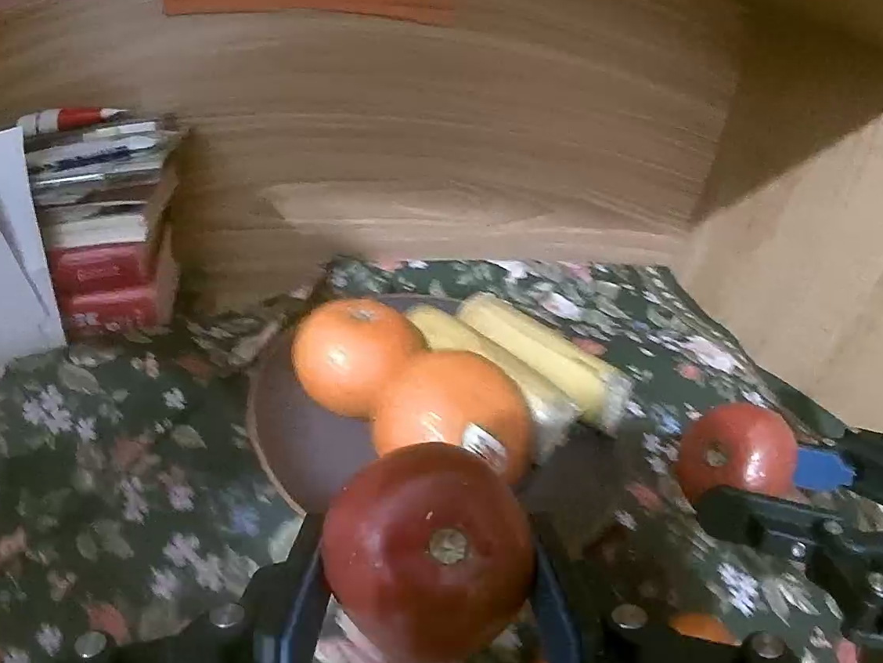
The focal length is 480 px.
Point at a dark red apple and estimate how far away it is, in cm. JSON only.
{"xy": [427, 547], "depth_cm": 8.7}
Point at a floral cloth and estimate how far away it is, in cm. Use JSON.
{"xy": [45, 501], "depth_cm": 16.5}
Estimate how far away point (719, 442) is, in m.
0.14
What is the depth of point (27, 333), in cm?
19.7
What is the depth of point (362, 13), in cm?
24.5
